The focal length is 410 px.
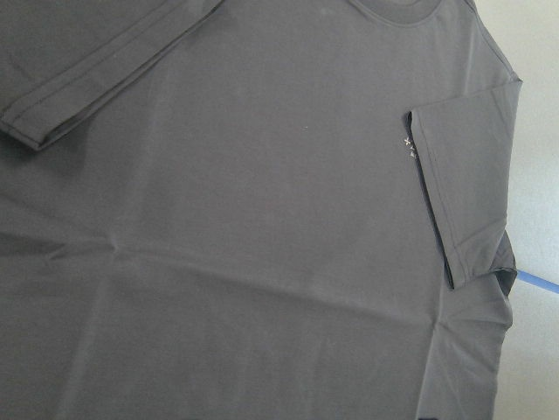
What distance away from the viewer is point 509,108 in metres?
0.46

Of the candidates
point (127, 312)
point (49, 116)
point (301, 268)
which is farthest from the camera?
point (301, 268)

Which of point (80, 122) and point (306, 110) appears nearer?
point (80, 122)

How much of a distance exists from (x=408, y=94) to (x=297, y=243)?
188 millimetres

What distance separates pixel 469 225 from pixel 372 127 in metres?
0.15

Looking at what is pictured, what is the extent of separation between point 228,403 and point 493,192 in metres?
0.34

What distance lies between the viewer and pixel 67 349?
0.23 m

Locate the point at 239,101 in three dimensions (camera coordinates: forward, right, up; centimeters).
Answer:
(29.2, -2.9, 8.0)

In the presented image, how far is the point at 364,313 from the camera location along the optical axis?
1.098 ft

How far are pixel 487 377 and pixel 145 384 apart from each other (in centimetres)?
33.9

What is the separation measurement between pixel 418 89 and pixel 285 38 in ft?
0.49

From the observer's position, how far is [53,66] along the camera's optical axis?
0.23 metres

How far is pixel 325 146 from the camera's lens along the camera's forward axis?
1.076 feet

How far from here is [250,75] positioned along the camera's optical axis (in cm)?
29.8

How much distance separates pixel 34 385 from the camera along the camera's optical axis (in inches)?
8.54

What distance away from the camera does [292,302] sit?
0.30 m

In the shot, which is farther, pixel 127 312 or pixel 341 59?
pixel 341 59

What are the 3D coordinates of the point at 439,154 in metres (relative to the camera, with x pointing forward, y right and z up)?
(0.393, 0.155, 0.056)

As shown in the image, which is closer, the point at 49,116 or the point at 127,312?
the point at 49,116

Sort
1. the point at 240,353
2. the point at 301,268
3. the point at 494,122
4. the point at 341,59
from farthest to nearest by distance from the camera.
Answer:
the point at 494,122 > the point at 341,59 > the point at 301,268 > the point at 240,353

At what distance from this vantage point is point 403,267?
0.36m

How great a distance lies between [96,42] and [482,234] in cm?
37.5

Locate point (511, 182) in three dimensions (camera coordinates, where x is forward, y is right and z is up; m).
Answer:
(0.457, 0.261, 0.034)
